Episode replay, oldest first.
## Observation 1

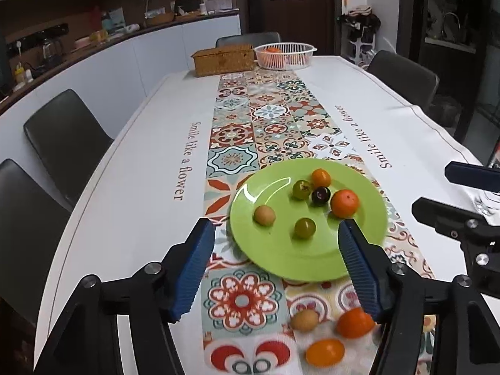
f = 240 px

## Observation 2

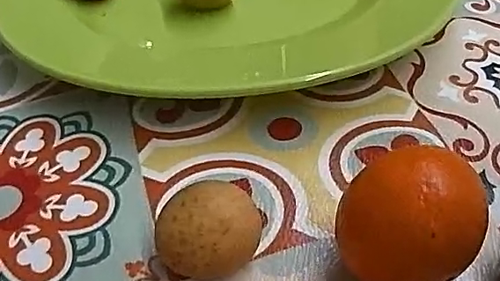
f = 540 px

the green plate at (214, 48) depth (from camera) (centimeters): 19.9
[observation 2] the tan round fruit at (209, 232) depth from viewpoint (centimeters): 13.2
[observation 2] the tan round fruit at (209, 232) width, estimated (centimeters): 2.9
